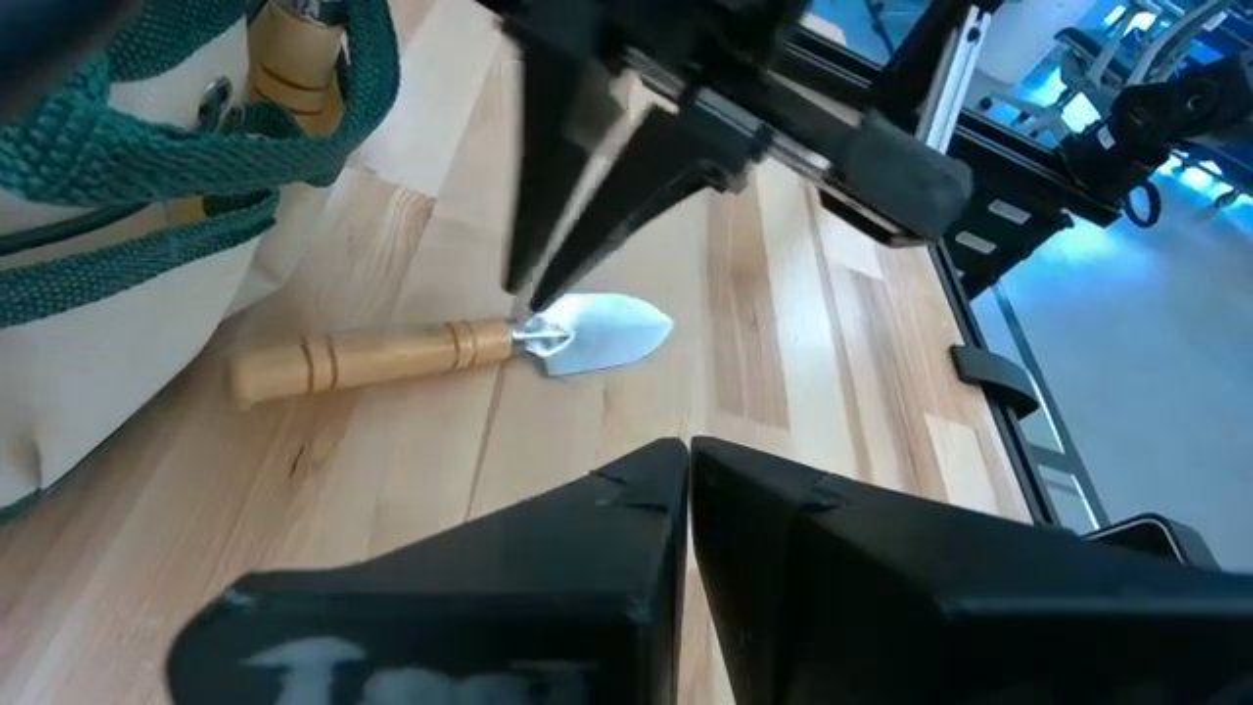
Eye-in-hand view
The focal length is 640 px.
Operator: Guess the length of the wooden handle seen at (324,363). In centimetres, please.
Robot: 9.3 centimetres
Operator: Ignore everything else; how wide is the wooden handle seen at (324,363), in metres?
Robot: 0.017 metres
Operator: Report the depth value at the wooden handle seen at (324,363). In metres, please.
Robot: 0.206 metres
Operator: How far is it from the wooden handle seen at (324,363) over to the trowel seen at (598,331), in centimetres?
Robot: 11.1 centimetres
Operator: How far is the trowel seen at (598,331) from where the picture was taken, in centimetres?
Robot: 27.4 centimetres
